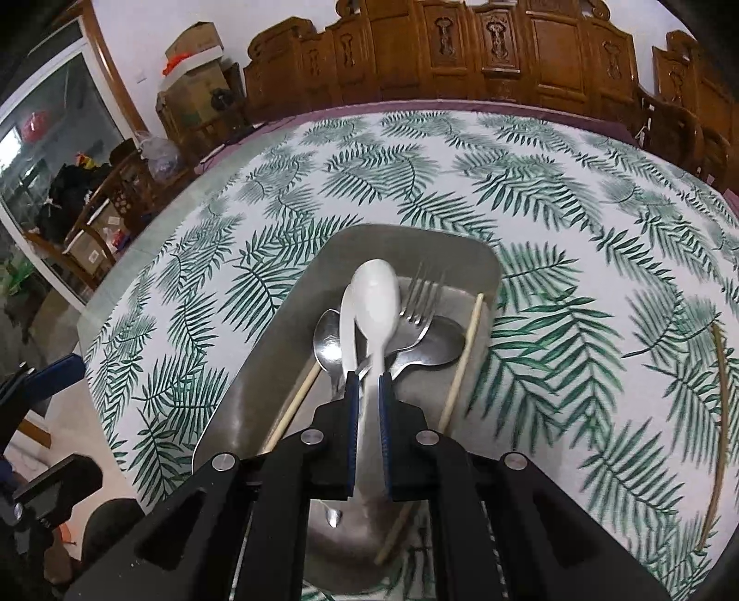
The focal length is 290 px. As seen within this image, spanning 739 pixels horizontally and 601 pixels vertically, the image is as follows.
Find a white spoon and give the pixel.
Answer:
[375,301]

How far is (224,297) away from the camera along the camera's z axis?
28.6cm

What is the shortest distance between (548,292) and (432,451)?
0.180 m

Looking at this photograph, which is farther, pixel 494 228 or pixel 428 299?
pixel 494 228

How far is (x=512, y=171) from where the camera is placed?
299 millimetres

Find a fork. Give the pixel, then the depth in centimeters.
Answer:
(423, 301), 19.9 centimeters

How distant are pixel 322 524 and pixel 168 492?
14.9cm

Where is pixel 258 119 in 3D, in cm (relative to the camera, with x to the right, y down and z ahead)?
(-71.4, -125.8, 144.6)

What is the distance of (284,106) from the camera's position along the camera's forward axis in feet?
4.272

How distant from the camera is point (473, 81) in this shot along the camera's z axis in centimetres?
80.8

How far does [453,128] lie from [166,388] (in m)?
0.573

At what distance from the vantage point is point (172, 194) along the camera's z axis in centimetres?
131.9

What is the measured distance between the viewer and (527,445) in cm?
13.7

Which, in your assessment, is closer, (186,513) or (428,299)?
(186,513)

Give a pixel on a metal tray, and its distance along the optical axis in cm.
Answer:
(415, 245), 19.7 cm

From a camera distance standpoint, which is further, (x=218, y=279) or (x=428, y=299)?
(x=218, y=279)

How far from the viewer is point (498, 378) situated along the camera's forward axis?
168mm

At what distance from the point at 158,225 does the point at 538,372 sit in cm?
79.3

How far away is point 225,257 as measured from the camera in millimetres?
335

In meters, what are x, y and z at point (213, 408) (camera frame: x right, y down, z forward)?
(-0.130, 0.082, 0.206)
